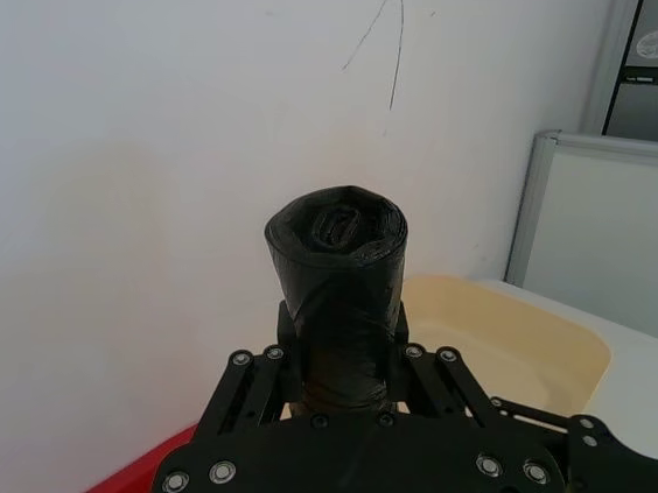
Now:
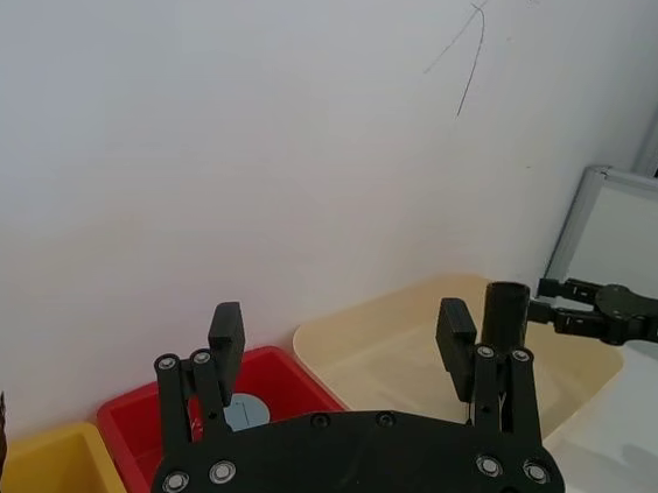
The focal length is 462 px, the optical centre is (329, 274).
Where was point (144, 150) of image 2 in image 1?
out of view
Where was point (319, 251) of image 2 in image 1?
[256, 294]
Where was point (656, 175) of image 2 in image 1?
[604, 129]
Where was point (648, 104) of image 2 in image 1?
[586, 58]
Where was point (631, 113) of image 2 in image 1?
[572, 70]
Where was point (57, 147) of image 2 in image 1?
out of view
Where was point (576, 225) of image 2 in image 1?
[534, 197]
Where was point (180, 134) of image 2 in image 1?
[39, 207]
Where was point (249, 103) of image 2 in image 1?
[126, 149]
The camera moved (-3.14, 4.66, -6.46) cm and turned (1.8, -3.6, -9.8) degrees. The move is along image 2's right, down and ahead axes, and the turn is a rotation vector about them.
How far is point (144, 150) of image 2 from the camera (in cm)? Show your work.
Match in image 1: out of view, so can't triangulate
Depth by eye ~ 32.6 cm
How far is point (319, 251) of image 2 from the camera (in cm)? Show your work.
Match in image 1: (256, 294)
Lens distortion: small
Corrected for the turn = (256, 294) rotated by (-1.8, 3.6, 9.8) degrees = (282, 298)
Parallax in y = 298 - 251 = 47 px
Pixels from centre = 298 - 274 = 24 px
Depth = (focal length * move down - pixels from centre * move ahead) / parallax = (462 * 4.66 - 24 * (-6.46)) / 47 = (2152.92 - (-155.04)) / 47 = 2307.96 / 47 = 49.1 cm
